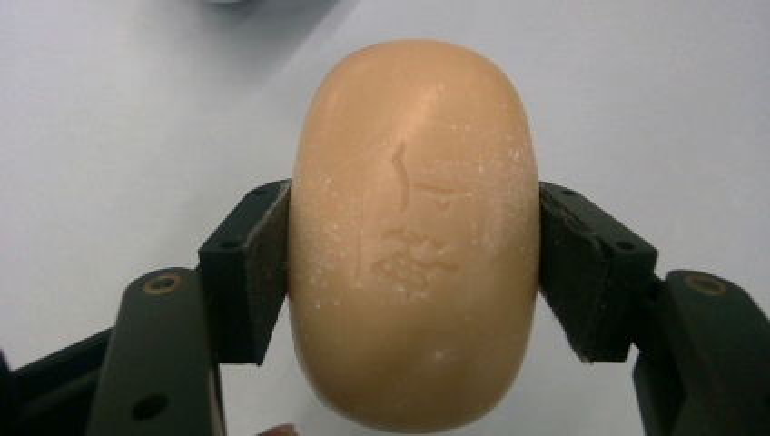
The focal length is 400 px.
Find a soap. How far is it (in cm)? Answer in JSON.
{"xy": [414, 204], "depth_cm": 7.7}
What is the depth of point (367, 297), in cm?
7.7
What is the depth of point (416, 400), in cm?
8.0
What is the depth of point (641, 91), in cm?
19.1
